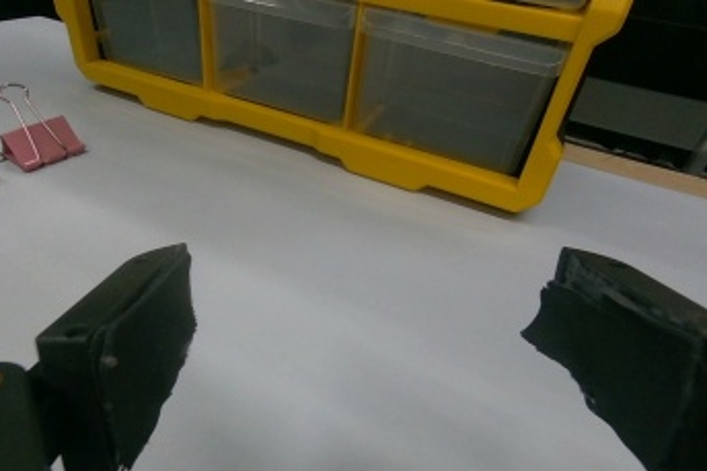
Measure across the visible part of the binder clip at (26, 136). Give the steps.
Actual span ≈ 3.5 cm
Edges: (9, 159), (42, 117)
Span in pixels = √((42 − 9)² + (159 − 117)²) = 53 px
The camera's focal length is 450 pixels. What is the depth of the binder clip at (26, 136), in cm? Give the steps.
Distance = focal length × actual span / span in pixels = 450 × 3.5 / 53 = 29.7 cm
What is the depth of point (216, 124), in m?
0.362
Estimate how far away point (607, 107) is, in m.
1.347
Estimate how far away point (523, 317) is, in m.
0.220
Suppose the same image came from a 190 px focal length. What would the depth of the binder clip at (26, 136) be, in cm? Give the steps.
Distance = focal length × actual span / span in pixels = 190 × 3.5 / 53 = 12.5 cm
